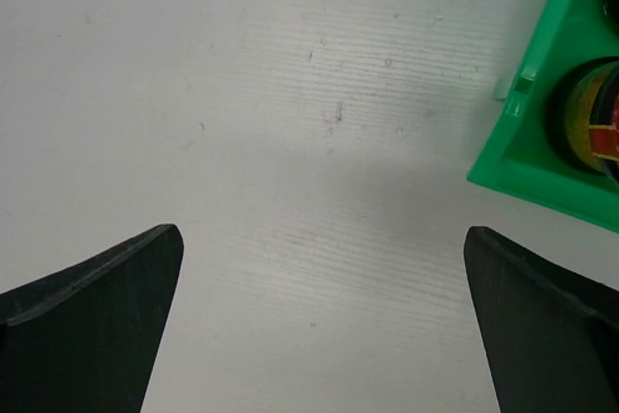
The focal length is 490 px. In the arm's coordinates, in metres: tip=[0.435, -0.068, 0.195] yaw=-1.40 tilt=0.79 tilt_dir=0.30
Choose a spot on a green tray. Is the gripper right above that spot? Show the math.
Green tray: at (516, 165)
Where the gripper would land: (367, 178)
Gap right in the image ≈ 0.084 m
Gap up in the image ≈ 0.014 m
Image right, in the arm's axes = (cos(yaw), sin(yaw)) = (cos(-1.40), sin(-1.40)) = (0.170, -0.985)
Image up, in the arm's axes = (-sin(yaw), cos(yaw)) = (0.985, 0.170)
Move = gap right · image right + gap up · image up = 0.084 · (0.170, -0.985) + 0.014 · (0.985, 0.170) = (0.028, -0.080) m
Target = tip + move = (0.435, -0.068) + (0.028, -0.080) = (0.463, -0.148) m
Length of the move = √(0.028² + (-0.080)²) = 0.085 m
Lined up (within 0.02 m)? 0.085 ≥ 0.02, so no
